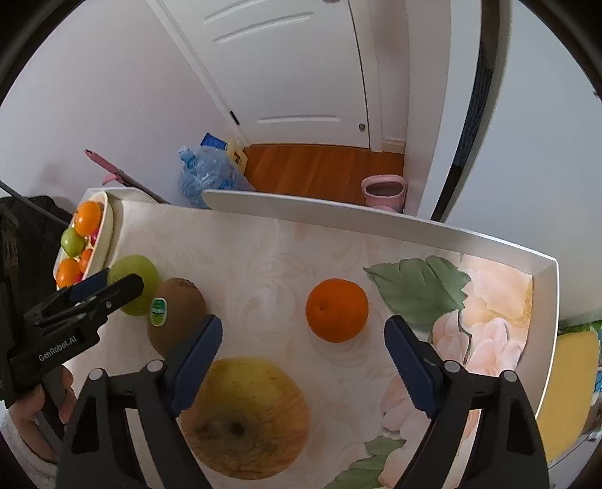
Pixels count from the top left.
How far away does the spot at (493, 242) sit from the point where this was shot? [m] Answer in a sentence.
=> From where the picture was taken, the spot at (493, 242) is about 0.097 m away.
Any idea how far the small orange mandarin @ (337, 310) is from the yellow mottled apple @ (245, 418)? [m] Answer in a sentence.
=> Between the small orange mandarin @ (337, 310) and the yellow mottled apple @ (245, 418), the distance is 0.070 m.
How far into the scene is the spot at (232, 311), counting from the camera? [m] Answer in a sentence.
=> The spot at (232, 311) has a depth from the camera of 0.162 m.
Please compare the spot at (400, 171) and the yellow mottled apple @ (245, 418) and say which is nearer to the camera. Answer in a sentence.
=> Comparing how far the spot at (400, 171) and the yellow mottled apple @ (245, 418) are from the camera, the nearer is the yellow mottled apple @ (245, 418).
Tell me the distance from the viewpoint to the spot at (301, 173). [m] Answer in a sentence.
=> In camera coordinates, the spot at (301, 173) has a depth of 1.158 m.
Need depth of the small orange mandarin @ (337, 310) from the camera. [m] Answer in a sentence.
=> The distance from the camera to the small orange mandarin @ (337, 310) is 0.116 m.
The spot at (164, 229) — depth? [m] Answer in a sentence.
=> The camera is separated from the spot at (164, 229) by 0.213 m.
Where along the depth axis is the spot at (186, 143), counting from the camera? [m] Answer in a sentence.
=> The distance from the camera to the spot at (186, 143) is 0.962 m.
